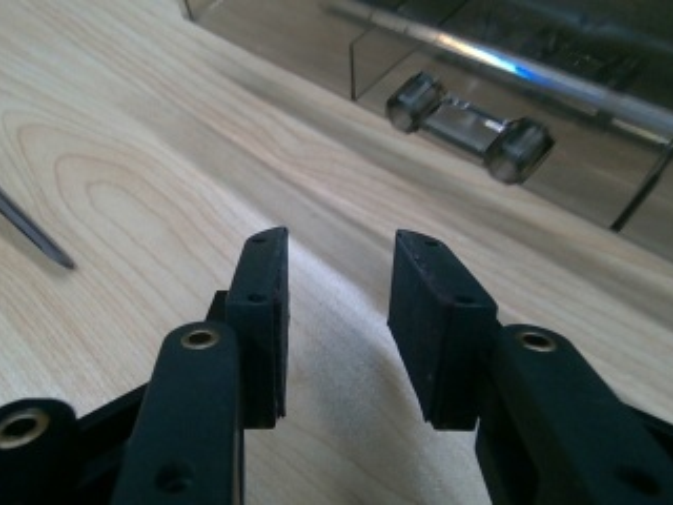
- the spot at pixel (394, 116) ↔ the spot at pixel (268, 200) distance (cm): 5.9
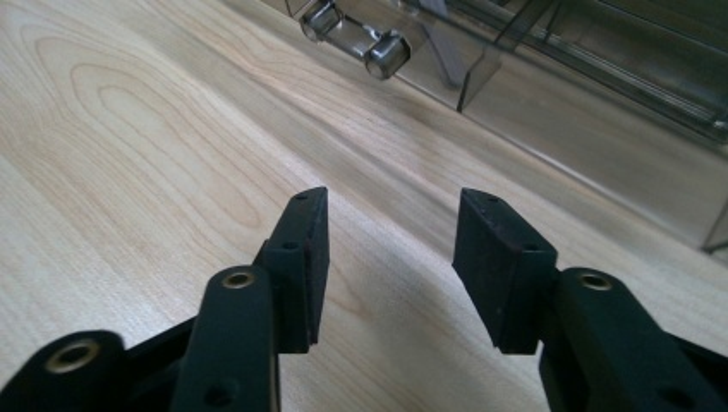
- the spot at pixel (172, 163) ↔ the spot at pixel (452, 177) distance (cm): 10.9
